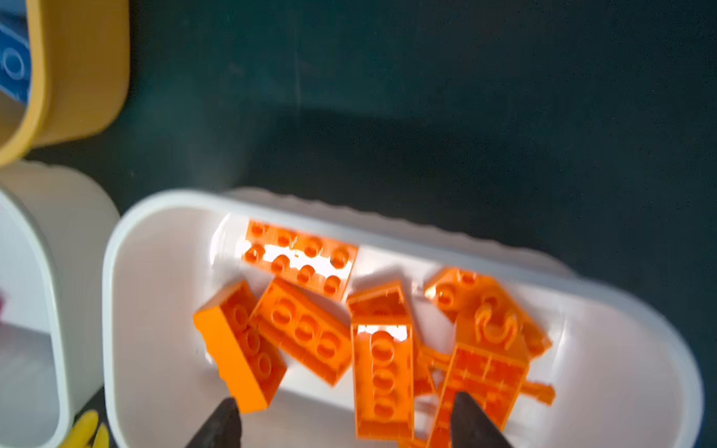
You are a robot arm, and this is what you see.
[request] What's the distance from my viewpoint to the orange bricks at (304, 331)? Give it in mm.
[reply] 201 mm.
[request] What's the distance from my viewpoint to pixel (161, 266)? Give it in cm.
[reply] 17 cm.
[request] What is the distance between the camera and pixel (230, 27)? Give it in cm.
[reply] 18 cm.
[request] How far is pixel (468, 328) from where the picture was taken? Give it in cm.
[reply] 17 cm.
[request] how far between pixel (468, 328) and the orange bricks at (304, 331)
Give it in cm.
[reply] 9 cm.
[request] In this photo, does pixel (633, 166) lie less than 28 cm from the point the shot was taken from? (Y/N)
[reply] Y.
